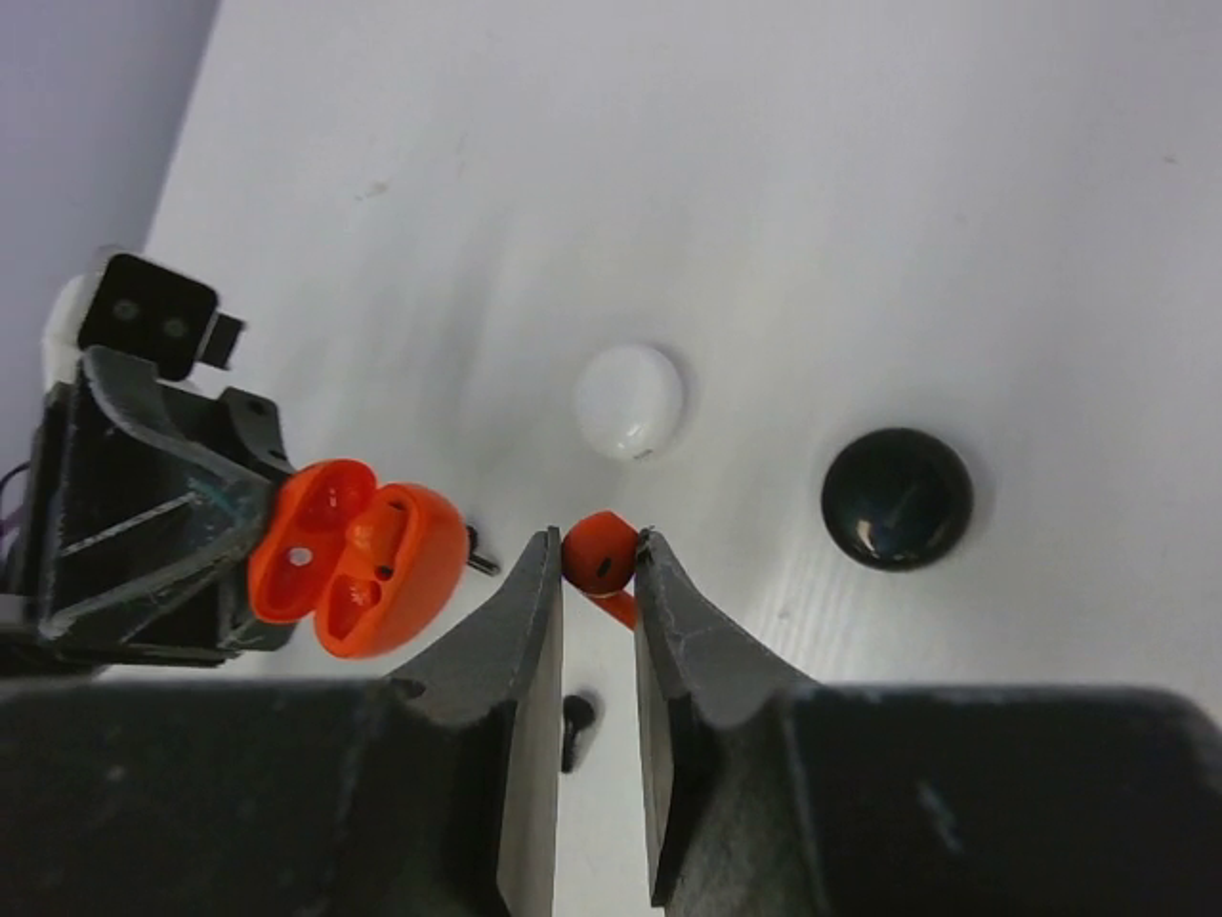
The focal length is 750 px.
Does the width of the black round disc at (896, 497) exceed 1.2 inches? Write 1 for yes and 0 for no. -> 1
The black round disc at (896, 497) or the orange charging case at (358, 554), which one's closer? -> The orange charging case
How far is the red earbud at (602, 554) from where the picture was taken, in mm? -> About 139 millimetres
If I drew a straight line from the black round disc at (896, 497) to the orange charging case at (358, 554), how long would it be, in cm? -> About 16.7 centimetres
